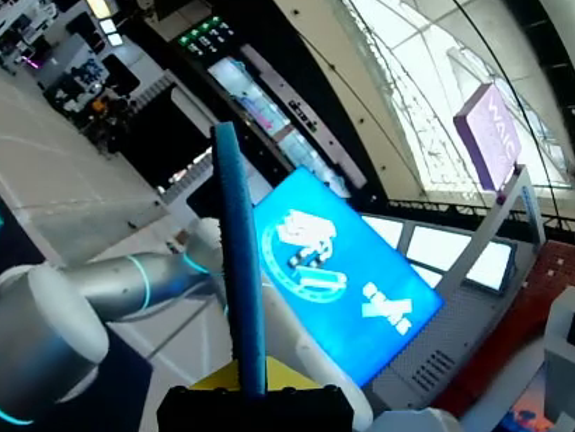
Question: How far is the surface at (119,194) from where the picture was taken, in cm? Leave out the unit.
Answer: 507.7

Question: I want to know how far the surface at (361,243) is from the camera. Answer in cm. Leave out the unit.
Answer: 144.0

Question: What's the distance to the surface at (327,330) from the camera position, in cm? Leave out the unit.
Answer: 132.7

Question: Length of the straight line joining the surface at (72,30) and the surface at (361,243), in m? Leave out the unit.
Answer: 7.562

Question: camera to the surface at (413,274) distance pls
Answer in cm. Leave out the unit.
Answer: 134.8

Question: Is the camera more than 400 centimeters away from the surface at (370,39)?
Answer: Yes

